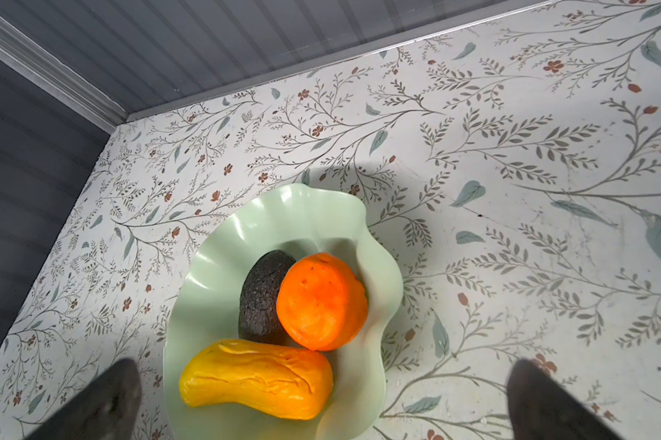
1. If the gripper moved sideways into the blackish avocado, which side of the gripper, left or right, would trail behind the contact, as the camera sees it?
right
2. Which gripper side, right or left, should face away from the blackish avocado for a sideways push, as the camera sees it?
right
